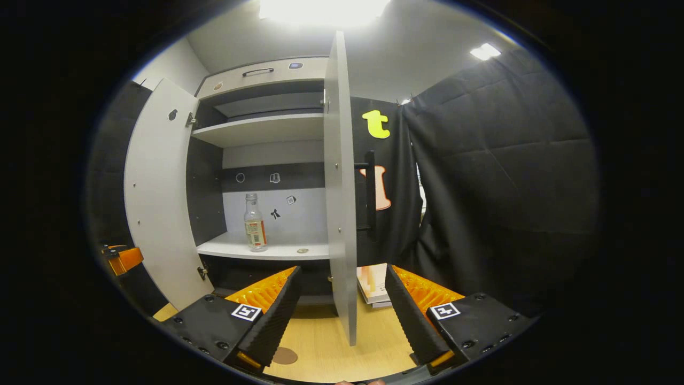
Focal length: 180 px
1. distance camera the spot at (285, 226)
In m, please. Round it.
roughly 0.71m
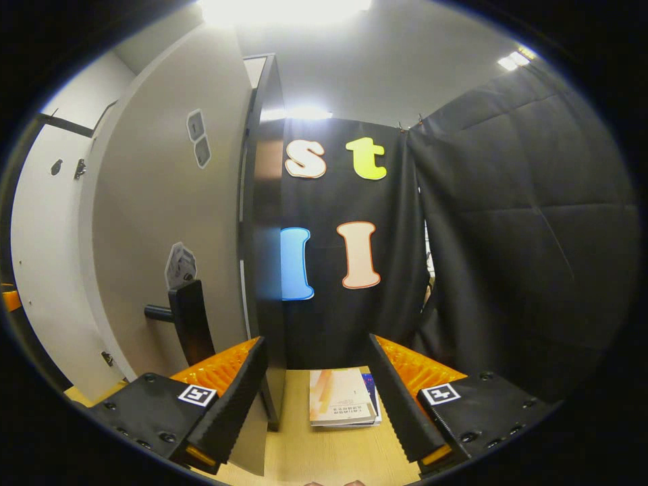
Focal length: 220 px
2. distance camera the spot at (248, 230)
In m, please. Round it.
roughly 0.29m
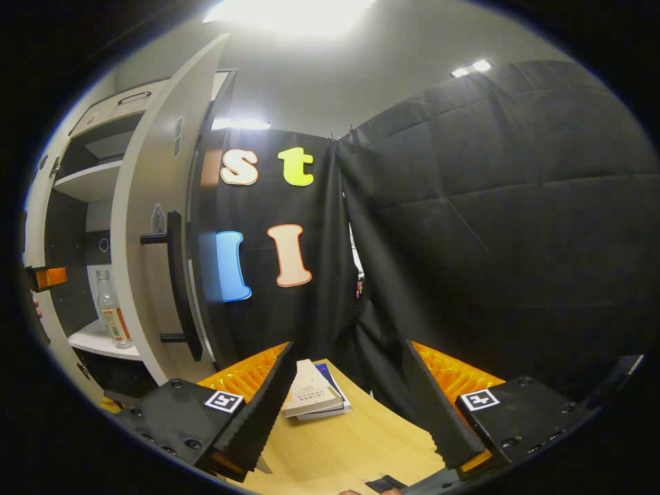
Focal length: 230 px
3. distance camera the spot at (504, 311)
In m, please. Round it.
roughly 0.45m
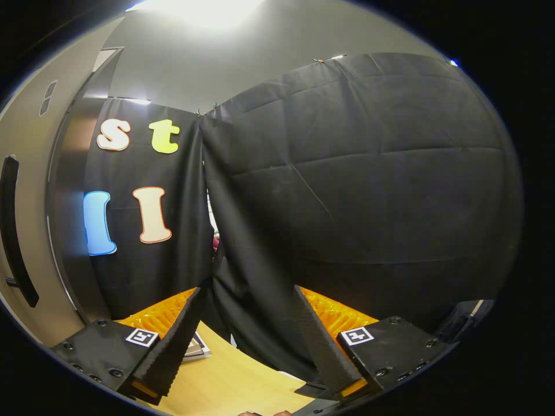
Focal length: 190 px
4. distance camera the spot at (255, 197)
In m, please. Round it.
roughly 0.74m
